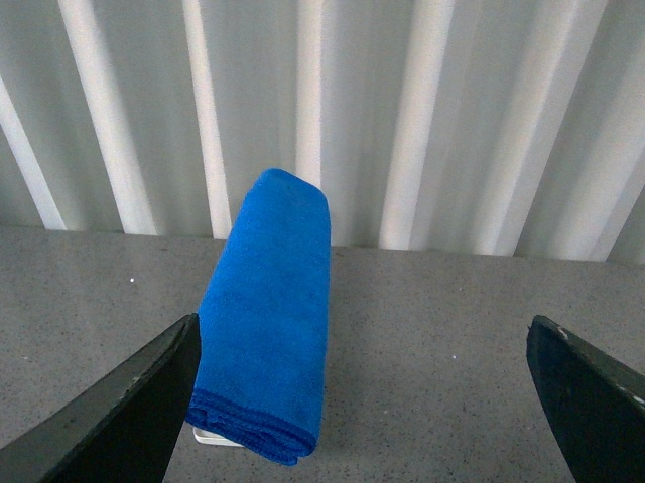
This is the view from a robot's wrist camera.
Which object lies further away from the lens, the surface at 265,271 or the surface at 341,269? Of the surface at 265,271 and the surface at 341,269, the more remote from the camera is the surface at 341,269.
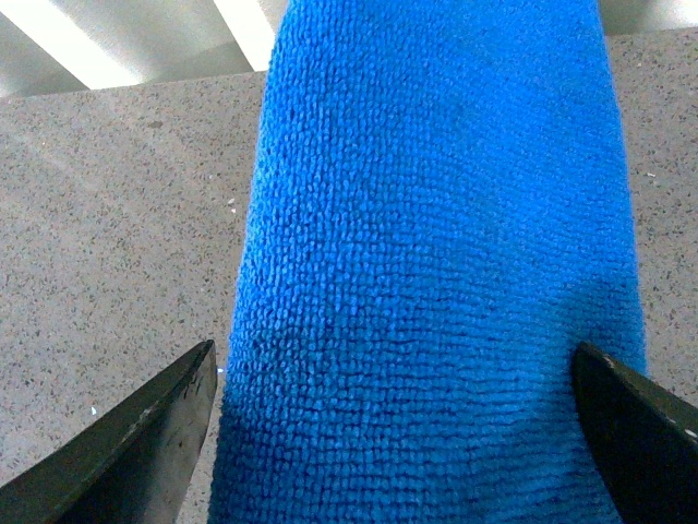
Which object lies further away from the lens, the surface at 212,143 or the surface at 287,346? Of the surface at 212,143 and the surface at 287,346, the more remote from the camera is the surface at 212,143.
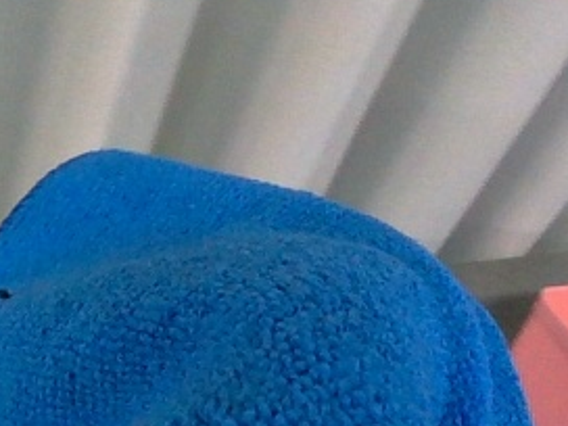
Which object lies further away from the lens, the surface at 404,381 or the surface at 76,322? Of the surface at 404,381 and the surface at 76,322, the more remote from the camera is the surface at 76,322.
